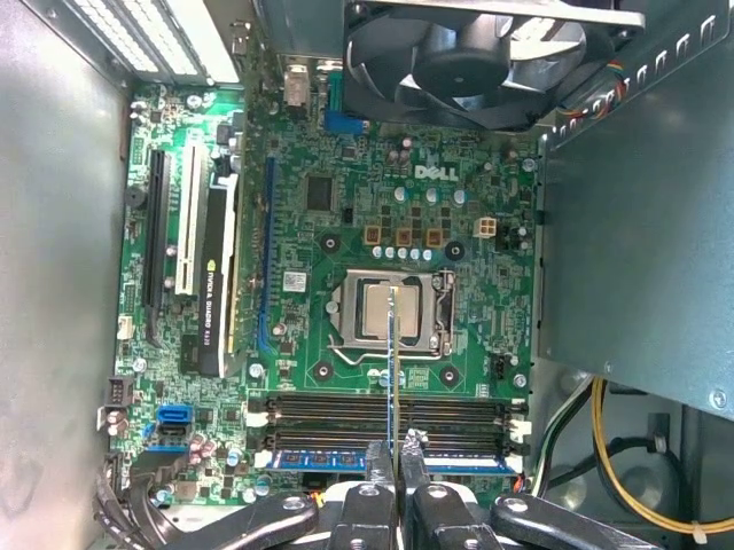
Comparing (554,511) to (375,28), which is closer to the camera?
(554,511)

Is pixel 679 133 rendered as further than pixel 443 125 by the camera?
No

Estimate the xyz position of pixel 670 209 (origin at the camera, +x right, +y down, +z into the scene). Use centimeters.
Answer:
(12.0, -2.8, 17.6)

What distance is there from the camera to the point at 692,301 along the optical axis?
0.534ft

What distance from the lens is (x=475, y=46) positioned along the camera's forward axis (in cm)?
16.0

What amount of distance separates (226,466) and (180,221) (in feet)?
0.468

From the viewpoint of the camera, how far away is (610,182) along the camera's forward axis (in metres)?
0.218

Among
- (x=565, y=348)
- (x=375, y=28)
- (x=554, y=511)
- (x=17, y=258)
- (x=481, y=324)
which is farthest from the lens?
(x=481, y=324)

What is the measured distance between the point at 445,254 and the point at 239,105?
0.496 ft

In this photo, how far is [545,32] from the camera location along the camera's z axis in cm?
17.3

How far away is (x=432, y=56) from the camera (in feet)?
0.545

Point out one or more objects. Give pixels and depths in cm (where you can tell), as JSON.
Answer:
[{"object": "processor socket", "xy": [389, 312]}, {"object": "motherboard", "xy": [459, 230], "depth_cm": 27.5}]

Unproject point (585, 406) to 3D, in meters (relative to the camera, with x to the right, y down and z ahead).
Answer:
(0.141, 0.080, 0.288)

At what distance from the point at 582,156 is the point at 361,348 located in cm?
16.3

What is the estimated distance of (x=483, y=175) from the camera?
27.7 centimetres

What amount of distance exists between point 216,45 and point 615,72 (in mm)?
188

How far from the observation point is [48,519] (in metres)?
0.211

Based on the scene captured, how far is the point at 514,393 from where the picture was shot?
0.275 metres
